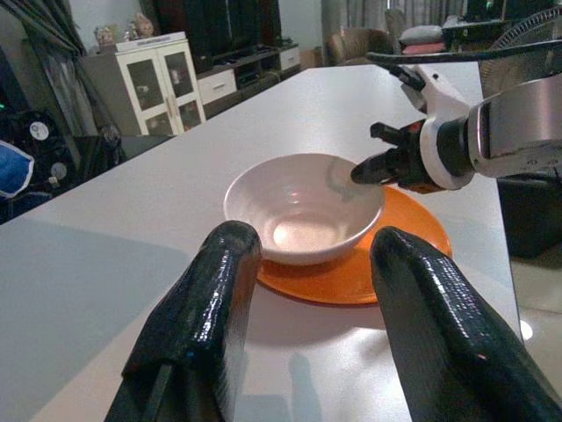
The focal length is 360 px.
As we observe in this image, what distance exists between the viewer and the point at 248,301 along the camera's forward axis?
8.3 cm

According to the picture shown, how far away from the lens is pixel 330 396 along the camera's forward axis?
23.7cm

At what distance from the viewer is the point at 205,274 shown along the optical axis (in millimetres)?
69

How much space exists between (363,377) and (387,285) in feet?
0.616

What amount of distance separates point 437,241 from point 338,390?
0.586 ft

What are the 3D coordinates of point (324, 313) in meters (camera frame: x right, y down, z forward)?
(0.032, 0.084, 0.298)

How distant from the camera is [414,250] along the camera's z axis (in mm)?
78

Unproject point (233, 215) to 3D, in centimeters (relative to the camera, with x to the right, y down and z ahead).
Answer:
(-5.2, 0.4, 35.7)

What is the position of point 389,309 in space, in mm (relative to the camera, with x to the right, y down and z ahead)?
(24, 23, 84)

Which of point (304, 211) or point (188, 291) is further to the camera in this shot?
point (304, 211)

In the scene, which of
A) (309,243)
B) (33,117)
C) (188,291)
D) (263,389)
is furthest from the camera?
(33,117)

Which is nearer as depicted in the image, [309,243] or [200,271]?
[200,271]

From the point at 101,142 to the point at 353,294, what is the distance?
0.827 metres

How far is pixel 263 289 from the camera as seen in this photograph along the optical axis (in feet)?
1.078

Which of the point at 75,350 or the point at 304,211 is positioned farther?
the point at 304,211

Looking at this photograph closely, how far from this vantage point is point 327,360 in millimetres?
261

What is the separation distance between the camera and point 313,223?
39.4cm

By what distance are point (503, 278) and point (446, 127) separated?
138mm

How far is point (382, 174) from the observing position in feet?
1.138

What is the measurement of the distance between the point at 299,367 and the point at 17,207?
2.365 feet

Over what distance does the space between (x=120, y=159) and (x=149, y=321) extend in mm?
927

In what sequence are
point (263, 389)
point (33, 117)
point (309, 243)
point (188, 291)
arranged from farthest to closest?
point (33, 117), point (309, 243), point (263, 389), point (188, 291)

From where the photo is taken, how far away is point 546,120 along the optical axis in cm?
23.5
